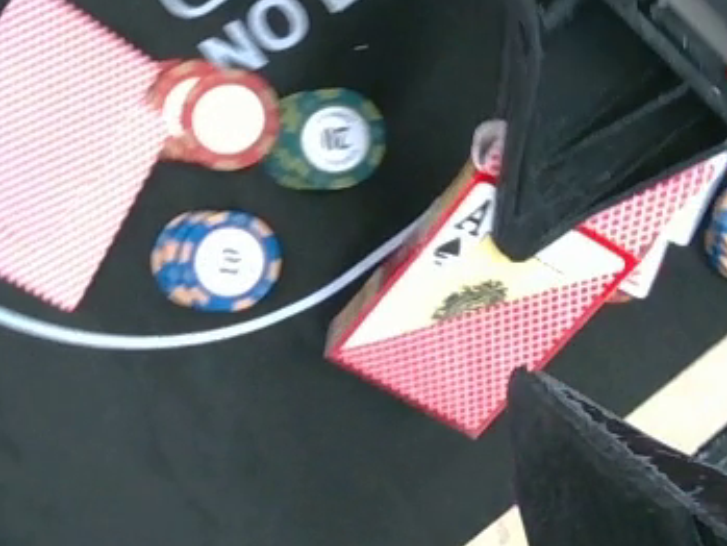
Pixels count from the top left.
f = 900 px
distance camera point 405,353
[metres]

Roughly 0.307 m.

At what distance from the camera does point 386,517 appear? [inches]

The camera is 15.7 in from point 386,517.

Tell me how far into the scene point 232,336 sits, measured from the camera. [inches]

Roughly 14.8 in.

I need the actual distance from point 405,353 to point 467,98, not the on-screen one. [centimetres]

Somewhere around 13.5 cm.

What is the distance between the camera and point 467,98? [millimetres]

That's 389 mm.

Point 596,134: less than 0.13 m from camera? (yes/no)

No.

